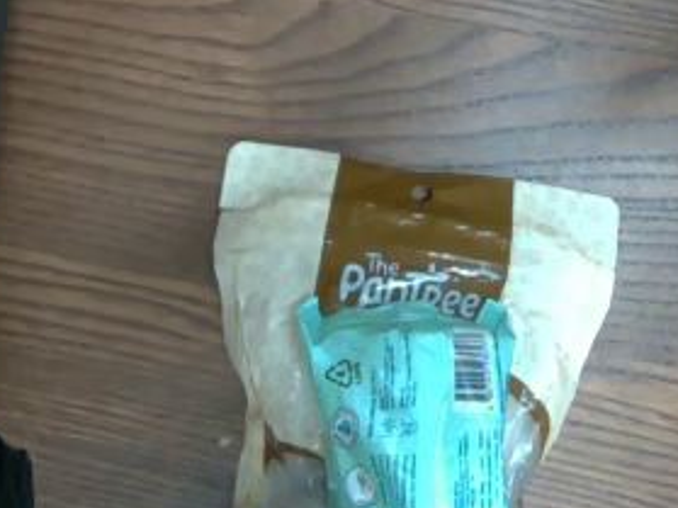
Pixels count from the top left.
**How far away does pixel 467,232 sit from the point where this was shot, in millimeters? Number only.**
293

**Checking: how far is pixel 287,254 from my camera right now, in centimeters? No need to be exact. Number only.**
29

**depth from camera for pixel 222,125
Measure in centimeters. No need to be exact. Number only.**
32

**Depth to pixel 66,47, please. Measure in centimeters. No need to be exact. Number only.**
32

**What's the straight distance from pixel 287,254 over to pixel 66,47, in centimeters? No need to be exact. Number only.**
13

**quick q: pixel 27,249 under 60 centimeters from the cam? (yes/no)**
yes

